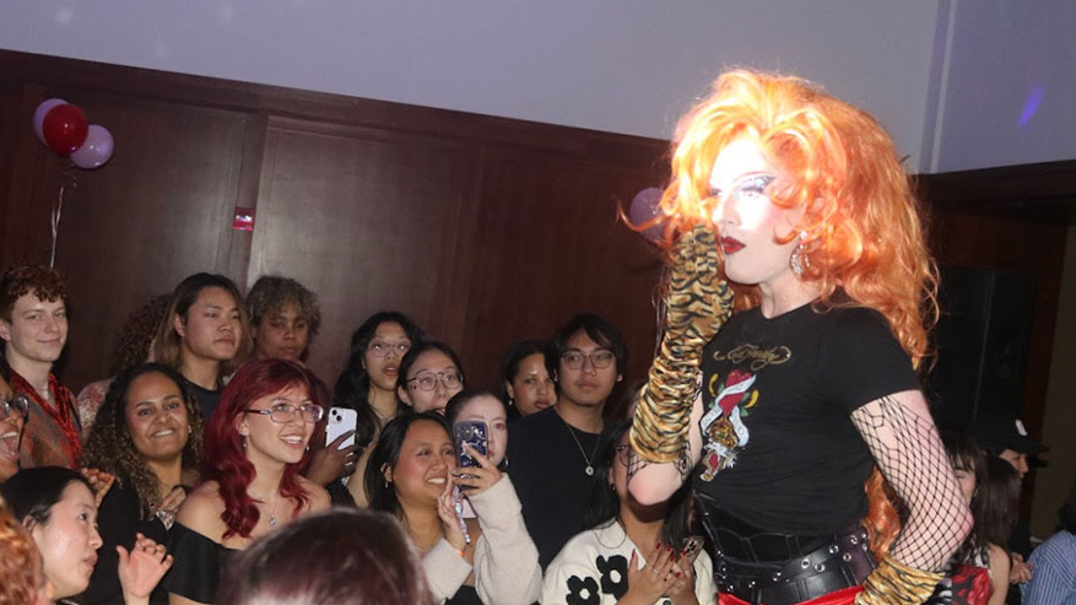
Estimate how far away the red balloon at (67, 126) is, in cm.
665.2
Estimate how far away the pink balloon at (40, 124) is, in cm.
669.5
